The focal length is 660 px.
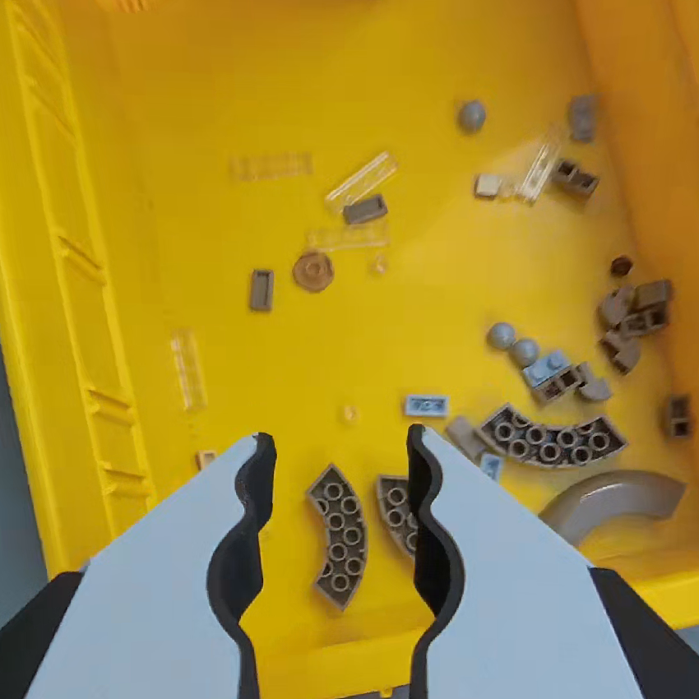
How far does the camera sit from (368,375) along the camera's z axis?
261 millimetres

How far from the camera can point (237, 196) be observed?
11.21 inches

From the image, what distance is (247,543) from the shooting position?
0.100m

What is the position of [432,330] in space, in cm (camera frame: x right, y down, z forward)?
(3.2, -0.4, 26.5)

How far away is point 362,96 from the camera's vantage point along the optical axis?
293 mm

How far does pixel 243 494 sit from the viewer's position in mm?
110

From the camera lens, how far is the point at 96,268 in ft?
0.730

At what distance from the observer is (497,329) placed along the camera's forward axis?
25.6 centimetres

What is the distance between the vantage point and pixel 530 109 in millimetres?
286

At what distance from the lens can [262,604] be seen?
0.240 metres
